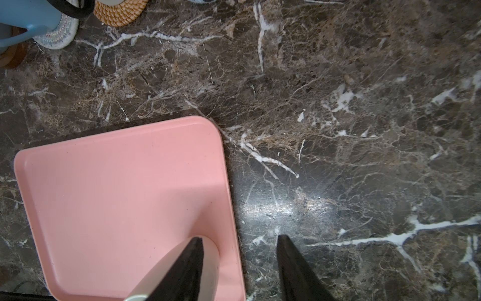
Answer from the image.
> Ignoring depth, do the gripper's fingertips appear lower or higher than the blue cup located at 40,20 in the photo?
lower
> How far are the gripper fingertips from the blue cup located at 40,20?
roughly 36.2 centimetres
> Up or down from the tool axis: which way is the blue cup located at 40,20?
up
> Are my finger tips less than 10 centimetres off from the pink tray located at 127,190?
no
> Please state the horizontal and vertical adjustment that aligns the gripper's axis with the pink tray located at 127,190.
17.2 centimetres to the left; 8.3 centimetres down
